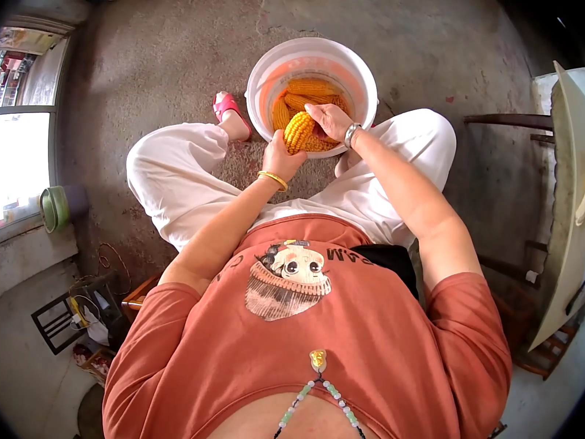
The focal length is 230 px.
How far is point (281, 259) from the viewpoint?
0.268 meters

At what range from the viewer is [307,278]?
239 millimetres

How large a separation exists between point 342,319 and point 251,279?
4.32 inches

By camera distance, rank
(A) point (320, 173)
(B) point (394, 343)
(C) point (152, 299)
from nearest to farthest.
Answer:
(B) point (394, 343) → (C) point (152, 299) → (A) point (320, 173)

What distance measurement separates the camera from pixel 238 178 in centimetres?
86.3

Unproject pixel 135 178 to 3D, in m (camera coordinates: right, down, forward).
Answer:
(-0.343, -0.091, 0.401)

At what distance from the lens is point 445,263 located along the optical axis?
24.3 cm

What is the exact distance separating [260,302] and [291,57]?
1.913ft

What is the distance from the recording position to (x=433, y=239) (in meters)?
0.288

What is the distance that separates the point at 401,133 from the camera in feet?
1.247

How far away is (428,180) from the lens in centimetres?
31.1

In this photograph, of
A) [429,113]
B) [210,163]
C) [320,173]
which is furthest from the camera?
[320,173]

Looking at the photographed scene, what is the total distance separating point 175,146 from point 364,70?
1.555 feet

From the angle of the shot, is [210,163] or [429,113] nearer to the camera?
[429,113]

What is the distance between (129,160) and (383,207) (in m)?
0.548

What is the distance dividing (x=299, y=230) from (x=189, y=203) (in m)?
0.238

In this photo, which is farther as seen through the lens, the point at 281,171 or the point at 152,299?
the point at 281,171

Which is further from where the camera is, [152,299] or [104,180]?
[104,180]

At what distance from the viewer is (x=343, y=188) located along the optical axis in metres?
0.472

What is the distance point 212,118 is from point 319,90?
17.34 inches

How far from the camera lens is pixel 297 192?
0.860 meters

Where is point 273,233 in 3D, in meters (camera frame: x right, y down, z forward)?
(-0.029, 0.022, 0.345)

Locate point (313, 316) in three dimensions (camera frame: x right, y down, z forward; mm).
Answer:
(21, 92, 199)
